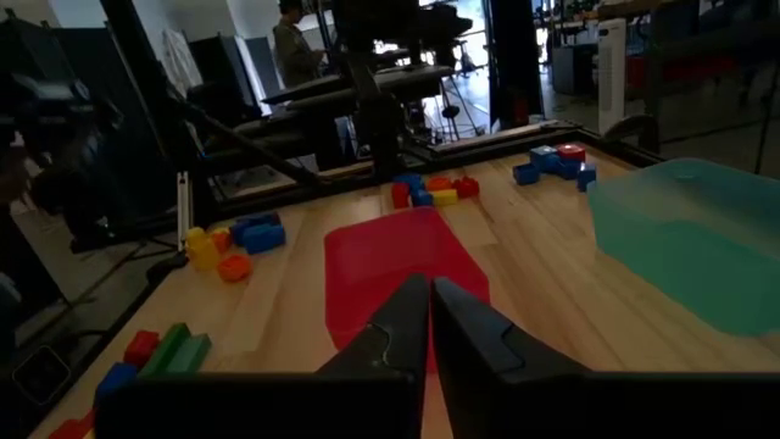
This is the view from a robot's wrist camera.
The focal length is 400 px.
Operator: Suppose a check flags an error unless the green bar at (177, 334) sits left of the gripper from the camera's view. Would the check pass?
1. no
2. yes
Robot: 2
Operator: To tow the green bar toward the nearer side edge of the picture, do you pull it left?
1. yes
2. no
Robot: 1
